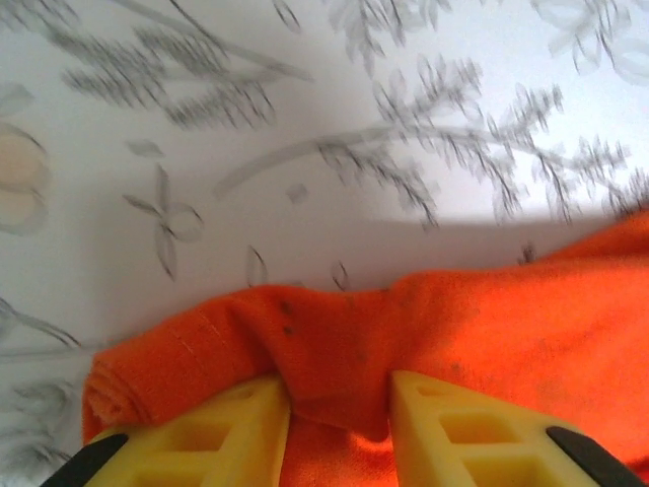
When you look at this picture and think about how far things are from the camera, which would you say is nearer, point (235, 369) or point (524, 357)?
point (235, 369)
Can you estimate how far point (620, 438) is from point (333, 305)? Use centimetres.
11.6
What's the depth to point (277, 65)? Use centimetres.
7.6
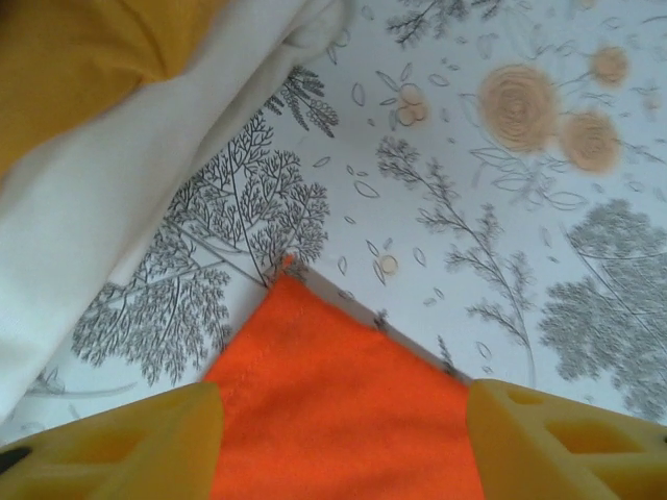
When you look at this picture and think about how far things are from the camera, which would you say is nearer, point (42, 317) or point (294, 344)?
point (42, 317)
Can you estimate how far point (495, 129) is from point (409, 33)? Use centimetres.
5.6
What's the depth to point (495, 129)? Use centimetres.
18.0
